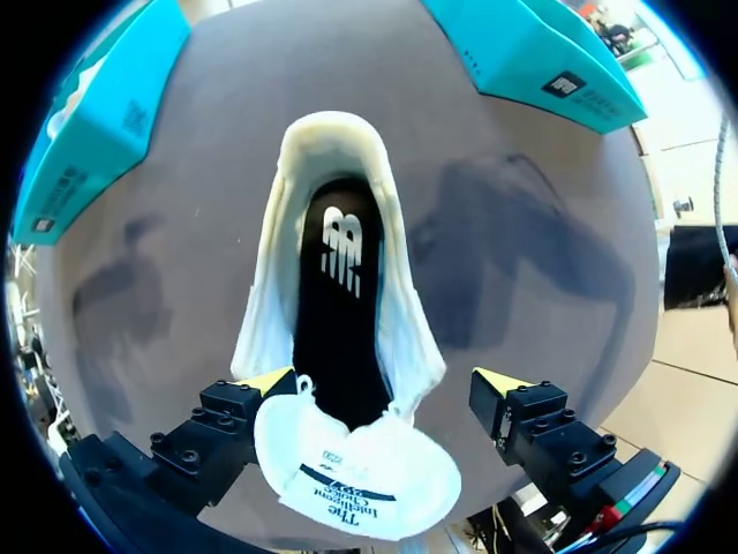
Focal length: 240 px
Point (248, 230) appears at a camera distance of 182 mm.
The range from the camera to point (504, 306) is 232 mm.
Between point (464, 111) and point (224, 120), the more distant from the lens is point (464, 111).
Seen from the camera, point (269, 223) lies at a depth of 111 mm.
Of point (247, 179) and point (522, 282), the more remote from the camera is point (522, 282).
